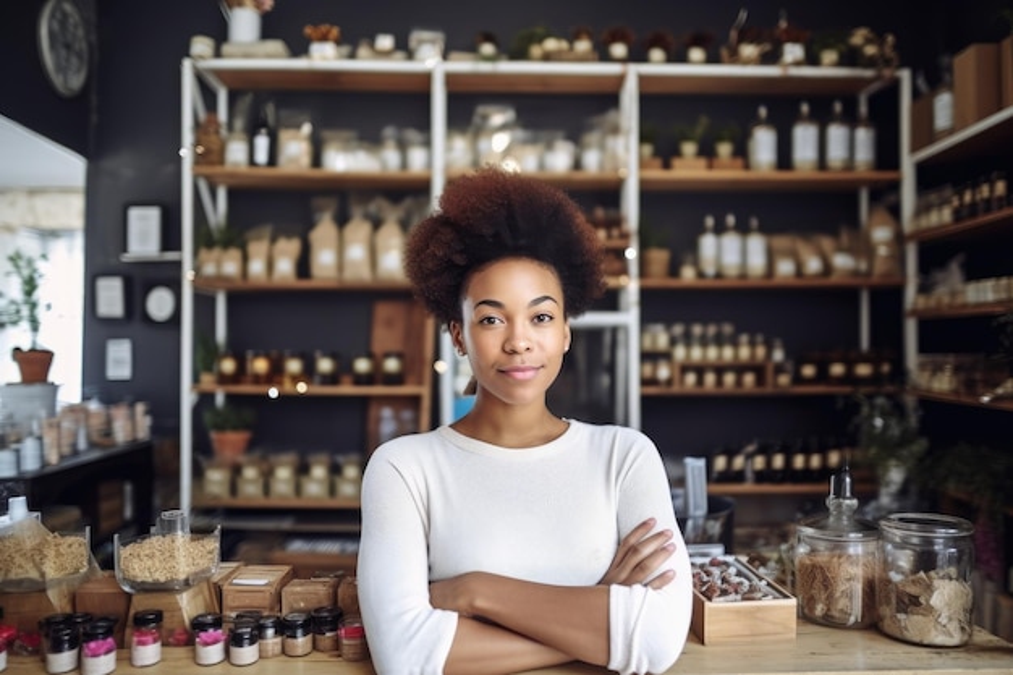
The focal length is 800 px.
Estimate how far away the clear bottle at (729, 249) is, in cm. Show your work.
Opposite edges: (731, 212), (731, 277)
Physical size ≈ 28.3 cm
Size in pixels = 277 - 212 = 65 px
Depth = focal length · physical size / size in pixels = 800 · 28.3 / 65 = 348.3 cm
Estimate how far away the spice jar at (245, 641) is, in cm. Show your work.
Opposite edges: (243, 621), (243, 666)
Physical size ≈ 6.9 cm
Size in pixels = 666 - 621 = 45 px
Depth = focal length · physical size / size in pixels = 800 · 6.9 / 45 = 122.7 cm
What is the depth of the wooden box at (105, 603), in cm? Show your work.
Opposite edges: (100, 571), (124, 647)
Physical size ≈ 13.1 cm
Size in pixels = √((124 - 100)² + (647 - 571)²) = 80 px
Depth = focal length · physical size / size in pixels = 800 · 13.1 / 80 = 131.0 cm
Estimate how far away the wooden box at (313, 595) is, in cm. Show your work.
Opposite edges: (280, 597), (337, 594)
Physical size ≈ 9.5 cm
Size in pixels = √((337 - 280)² + (597 - 594)²) = 57 px
Depth = focal length · physical size / size in pixels = 800 · 9.5 / 57 = 133.3 cm
